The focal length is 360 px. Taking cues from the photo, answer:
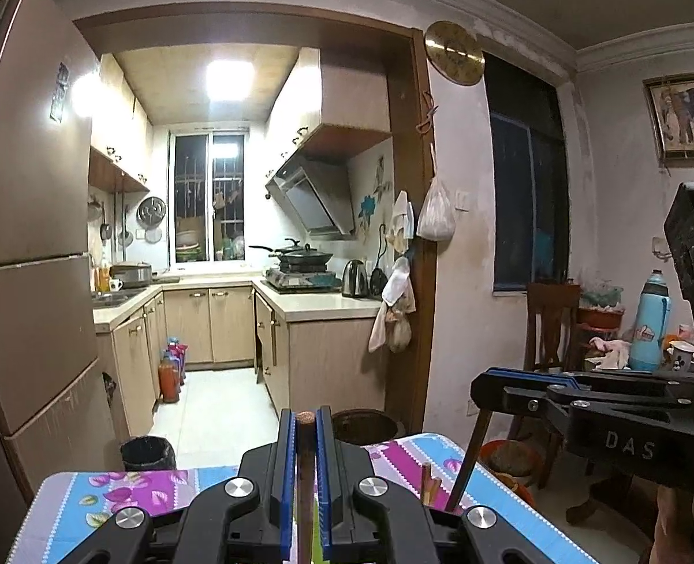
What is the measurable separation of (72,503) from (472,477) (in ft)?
2.168

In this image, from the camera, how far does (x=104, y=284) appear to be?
2255mm

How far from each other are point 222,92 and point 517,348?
2.702m

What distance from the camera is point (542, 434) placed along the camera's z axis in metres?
1.644

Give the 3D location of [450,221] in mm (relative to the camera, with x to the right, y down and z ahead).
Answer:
(425, -254, 1412)

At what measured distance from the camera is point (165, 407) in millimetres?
2127

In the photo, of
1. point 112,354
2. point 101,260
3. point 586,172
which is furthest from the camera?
point 101,260

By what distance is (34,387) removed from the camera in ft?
1.764

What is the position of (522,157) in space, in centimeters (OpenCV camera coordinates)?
(98.8, -71.0, 173.7)

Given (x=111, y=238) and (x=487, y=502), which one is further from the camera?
(x=111, y=238)

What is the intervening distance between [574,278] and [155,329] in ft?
9.405

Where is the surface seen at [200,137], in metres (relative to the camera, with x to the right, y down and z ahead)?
(-1.395, -1.478, 3.108)

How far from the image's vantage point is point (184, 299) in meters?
2.717

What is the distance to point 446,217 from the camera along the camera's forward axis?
1.398 m

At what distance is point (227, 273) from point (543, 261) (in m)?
2.585

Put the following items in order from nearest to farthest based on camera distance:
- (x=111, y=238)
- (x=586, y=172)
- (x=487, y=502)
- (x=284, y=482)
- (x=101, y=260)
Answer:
1. (x=284, y=482)
2. (x=487, y=502)
3. (x=586, y=172)
4. (x=101, y=260)
5. (x=111, y=238)

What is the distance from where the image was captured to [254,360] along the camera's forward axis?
298.7 cm

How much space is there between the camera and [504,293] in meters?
1.653

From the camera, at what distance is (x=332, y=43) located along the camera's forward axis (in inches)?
55.57

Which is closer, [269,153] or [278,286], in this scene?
[278,286]

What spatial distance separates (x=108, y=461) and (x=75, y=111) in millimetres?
1128

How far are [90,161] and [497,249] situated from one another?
227.5cm

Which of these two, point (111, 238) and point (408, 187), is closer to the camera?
point (408, 187)
